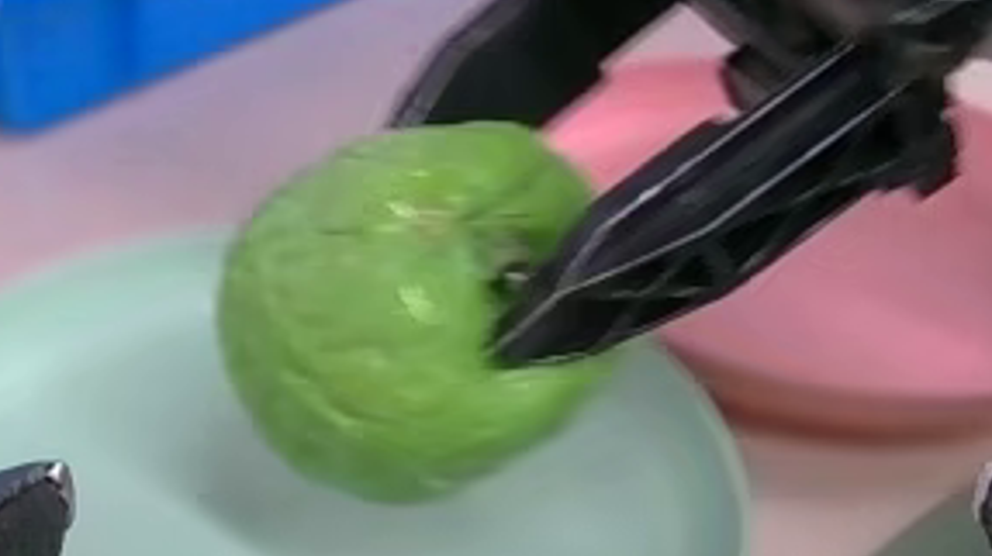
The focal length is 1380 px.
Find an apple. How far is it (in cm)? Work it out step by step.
Position in the image: (361, 291)
Edge pixels: (391, 131), (427, 499)
Apparent span = sqrt((427 - 391)**2 + (499 - 131)**2) = 370 px
True span ~ 6.4 cm
Distance from the camera = focal length * true span / apparent span = 1380 * 6.4 / 370 = 23.9 cm
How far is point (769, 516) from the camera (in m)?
0.309
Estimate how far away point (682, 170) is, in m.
0.218
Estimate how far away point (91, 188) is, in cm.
42.7
